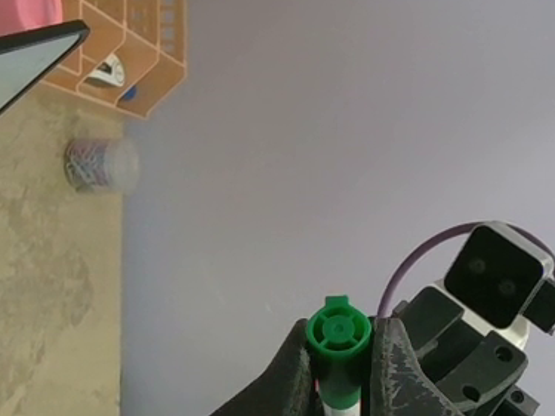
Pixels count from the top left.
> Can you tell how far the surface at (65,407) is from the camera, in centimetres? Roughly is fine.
70
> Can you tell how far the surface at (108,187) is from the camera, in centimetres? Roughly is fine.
71
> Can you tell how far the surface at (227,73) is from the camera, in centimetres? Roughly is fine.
86
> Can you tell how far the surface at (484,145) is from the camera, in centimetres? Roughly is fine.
78
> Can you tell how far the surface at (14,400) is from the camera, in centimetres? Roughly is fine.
61
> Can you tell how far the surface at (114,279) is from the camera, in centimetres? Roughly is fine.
81
